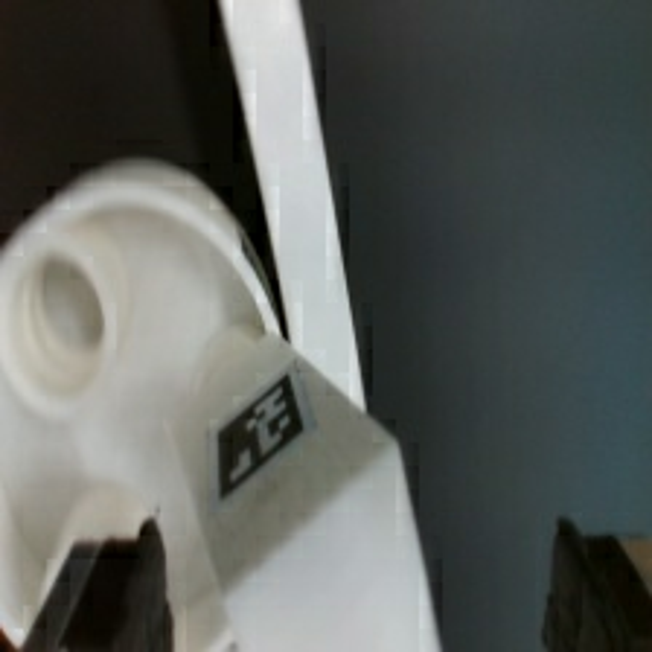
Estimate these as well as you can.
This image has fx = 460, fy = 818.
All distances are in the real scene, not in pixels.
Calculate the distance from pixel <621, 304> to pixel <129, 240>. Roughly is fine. 0.21 m.
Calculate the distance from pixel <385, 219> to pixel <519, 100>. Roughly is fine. 0.06 m.
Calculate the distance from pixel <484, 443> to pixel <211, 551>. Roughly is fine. 0.15 m.
